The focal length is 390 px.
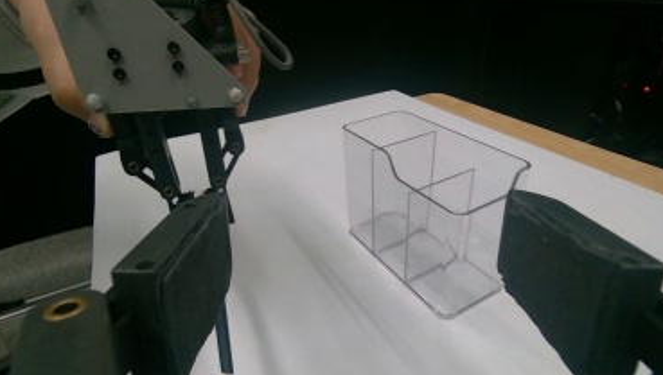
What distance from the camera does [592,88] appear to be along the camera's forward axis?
143.1cm

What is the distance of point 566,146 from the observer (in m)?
0.522

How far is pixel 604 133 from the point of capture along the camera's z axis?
5.463ft

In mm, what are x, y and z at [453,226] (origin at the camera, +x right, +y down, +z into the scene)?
(70, 23, 224)

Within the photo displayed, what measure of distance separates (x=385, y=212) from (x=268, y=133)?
335 mm

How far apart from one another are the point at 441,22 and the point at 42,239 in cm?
172.1

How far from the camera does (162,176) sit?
0.706 feet

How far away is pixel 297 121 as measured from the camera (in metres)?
0.615

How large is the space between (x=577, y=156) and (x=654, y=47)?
63.92 inches

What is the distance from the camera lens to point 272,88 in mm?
1088

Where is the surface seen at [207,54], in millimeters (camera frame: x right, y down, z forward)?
(-49, -52, 153)

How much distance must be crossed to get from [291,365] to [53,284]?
4.655ft

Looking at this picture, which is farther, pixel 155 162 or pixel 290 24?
pixel 290 24

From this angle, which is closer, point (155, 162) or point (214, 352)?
point (155, 162)

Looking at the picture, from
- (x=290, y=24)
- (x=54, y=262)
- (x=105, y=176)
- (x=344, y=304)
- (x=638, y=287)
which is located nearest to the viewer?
(x=638, y=287)

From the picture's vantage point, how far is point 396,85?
1368 mm

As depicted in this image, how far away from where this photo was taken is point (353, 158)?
1.008 ft
